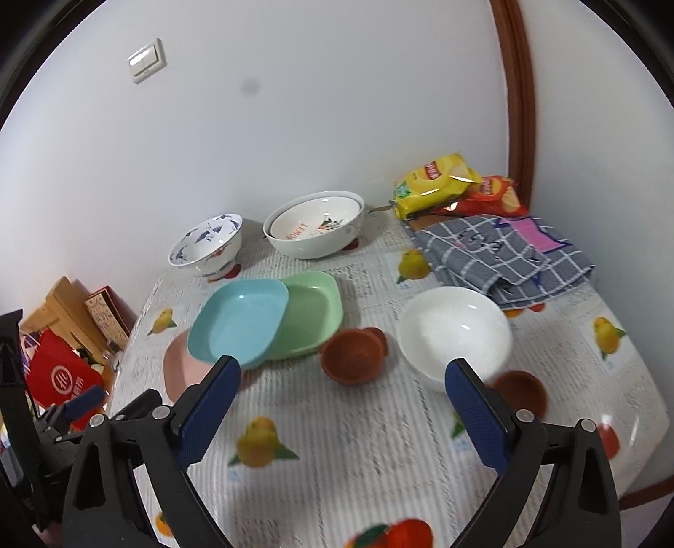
So how far away from us is the spot at pixel (399, 458) in this picture? Round it. Write numbers in words.
=> Twenty-one centimetres.
Depth estimate for the spot at pixel (236, 219), please. Round it. Write numbers in words.
=> Fifty-two centimetres.
What distance separates the spot at pixel (205, 185) from the camera? Round it. Write numbers in words.
=> Fifty centimetres.
So how far away from us is the spot at pixel (311, 347) in this picture? Round it. Write numbers in words.
=> Thirty centimetres.
Please tell me the depth of the spot at pixel (377, 482) as seen from the camera. Round it. Write numbers in words.
=> Twenty centimetres.
